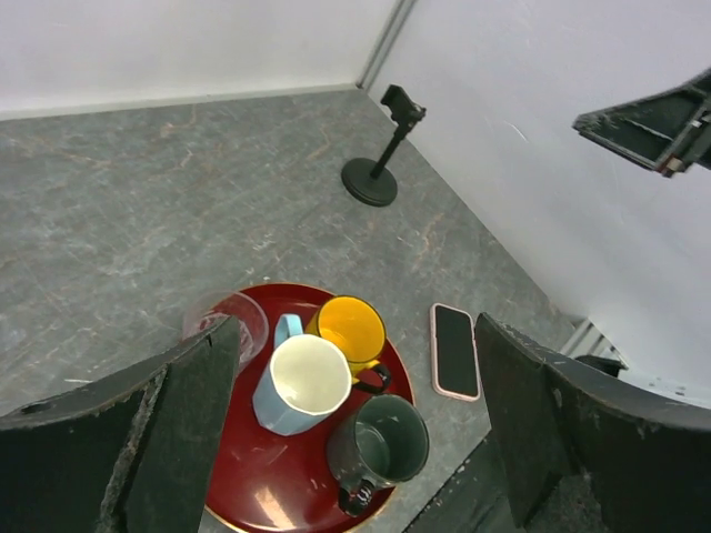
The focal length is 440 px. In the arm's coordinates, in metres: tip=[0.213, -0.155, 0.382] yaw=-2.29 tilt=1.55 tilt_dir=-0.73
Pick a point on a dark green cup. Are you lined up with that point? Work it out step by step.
Dark green cup: at (379, 449)
Spot straight below the gripper: (201, 505)
Error right in the picture: about 0.189 m
Error up in the picture: about 0.071 m
Picture right, in the arm's axes = (cos(yaw), sin(yaw)) = (cos(-2.29), sin(-2.29)) = (-0.659, -0.752)
Picture up, in the arm's axes = (-sin(yaw), cos(yaw)) = (0.752, -0.659)
Move = error right * picture right + error up * picture up = 0.189 * (-0.659, -0.752) + 0.071 * (0.752, -0.659) = (-0.071, -0.189) m
New position = tip + move = (0.213, -0.155) + (-0.071, -0.189) = (0.142, -0.344) m
Length of the move = sqrt((-0.071)^2 + (-0.189)^2) = 0.202 m
Lined up (within 0.02 m)? 0.202 >= 0.02, so no
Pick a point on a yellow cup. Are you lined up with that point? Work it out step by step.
Yellow cup: at (347, 321)
Spot straight below the gripper: (201, 505)
Error right in the picture: about 0.129 m
Error up in the picture: about 0.213 m
Picture right, in the arm's axes = (cos(yaw), sin(yaw)) = (cos(-2.29), sin(-2.29)) = (-0.659, -0.752)
Picture up, in the arm's axes = (-sin(yaw), cos(yaw)) = (0.752, -0.659)
Move = error right * picture right + error up * picture up = 0.129 * (-0.659, -0.752) + 0.213 * (0.752, -0.659) = (0.075, -0.237) m
New position = tip + move = (0.213, -0.155) + (0.075, -0.237) = (0.288, -0.392) m
Length of the move = sqrt(0.075^2 + (-0.237)^2) = 0.249 m
Lined up (within 0.02 m)? 0.249 >= 0.02, so no
